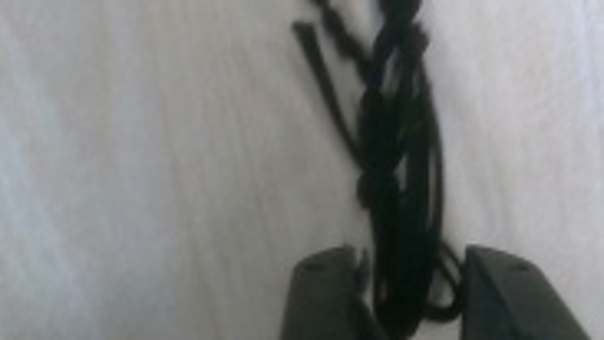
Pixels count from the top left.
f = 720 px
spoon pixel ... not in view
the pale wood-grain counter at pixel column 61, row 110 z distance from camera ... 0.117 m
